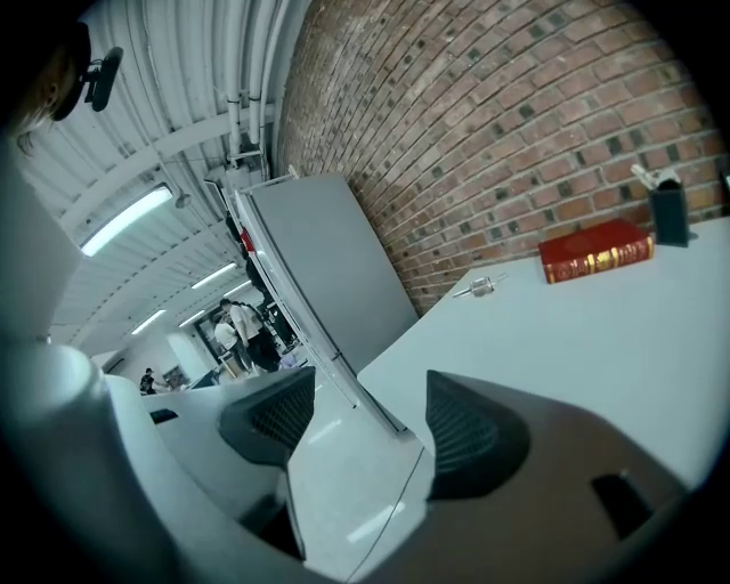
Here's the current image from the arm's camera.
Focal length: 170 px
the point at (219,188) depth value: 147.2cm
larger camera distance the point at (447,337) or the point at (510,380): The point at (447,337)
farther one between the point at (217,357) and the point at (321,264): The point at (217,357)
range to the point at (363,404): 74.3cm
